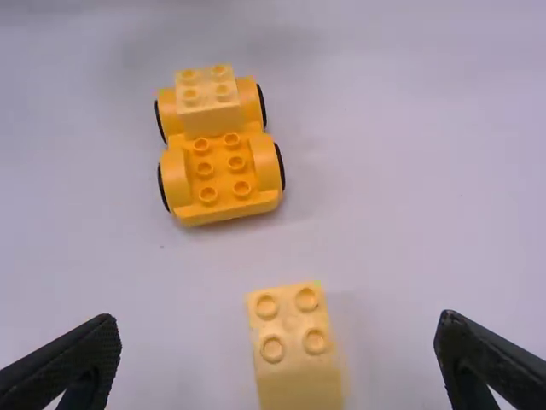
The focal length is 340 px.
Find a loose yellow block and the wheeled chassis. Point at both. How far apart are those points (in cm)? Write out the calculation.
Loose yellow block: pixel (299, 376), depth ≈ 11.4 cm
Wheeled chassis: pixel (223, 183), depth ≈ 16.4 cm
Gap across the image ≈ 7.7 cm
Depth gap = 16.4 - 11.4 = 5.0 cm
Distance = √(gap across the image² + depth gap²) = √(7.7² + 5.0²) = 9.2 cm
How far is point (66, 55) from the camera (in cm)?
25.5
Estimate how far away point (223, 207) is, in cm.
15.7
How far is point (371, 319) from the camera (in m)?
0.15
